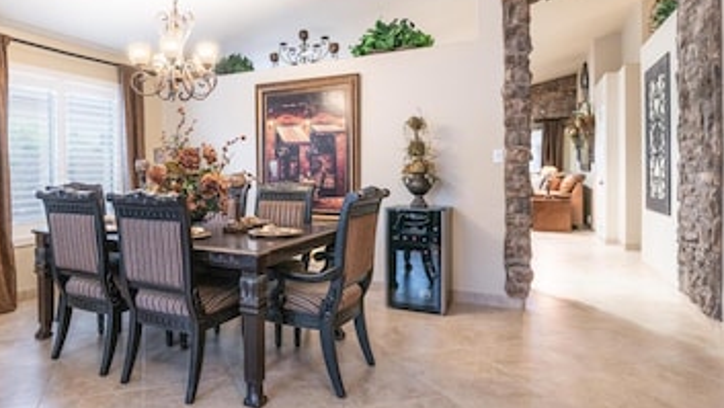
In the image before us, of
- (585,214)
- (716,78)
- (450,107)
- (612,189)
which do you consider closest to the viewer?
(716,78)

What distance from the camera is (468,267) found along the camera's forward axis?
4360 millimetres

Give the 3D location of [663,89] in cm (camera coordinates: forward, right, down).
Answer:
(528, 291, -118)

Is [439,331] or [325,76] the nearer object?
[439,331]

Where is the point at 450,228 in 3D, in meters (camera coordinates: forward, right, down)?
(4.26, 0.69, 0.19)

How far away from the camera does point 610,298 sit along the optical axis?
15.2 feet

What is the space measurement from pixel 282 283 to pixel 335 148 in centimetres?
242

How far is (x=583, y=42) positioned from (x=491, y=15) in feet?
15.9

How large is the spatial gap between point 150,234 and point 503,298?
304 centimetres

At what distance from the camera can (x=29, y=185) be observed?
3.90 metres

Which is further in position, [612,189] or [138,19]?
[612,189]

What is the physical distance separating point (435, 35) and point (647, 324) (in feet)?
12.7

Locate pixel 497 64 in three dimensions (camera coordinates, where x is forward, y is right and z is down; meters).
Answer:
(4.14, 1.07, -1.19)

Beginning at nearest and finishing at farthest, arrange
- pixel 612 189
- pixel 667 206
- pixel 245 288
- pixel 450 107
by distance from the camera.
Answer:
pixel 245 288 < pixel 450 107 < pixel 667 206 < pixel 612 189

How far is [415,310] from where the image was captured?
160 inches

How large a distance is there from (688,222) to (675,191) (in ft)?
3.17

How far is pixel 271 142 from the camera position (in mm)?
5006

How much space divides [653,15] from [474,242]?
11.6 ft

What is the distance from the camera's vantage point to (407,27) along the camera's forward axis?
4.56 meters

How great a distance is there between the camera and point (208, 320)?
2.40 m

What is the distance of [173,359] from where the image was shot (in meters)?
2.86

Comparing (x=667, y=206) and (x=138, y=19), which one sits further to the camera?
(x=667, y=206)

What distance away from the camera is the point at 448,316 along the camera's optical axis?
3.95 meters
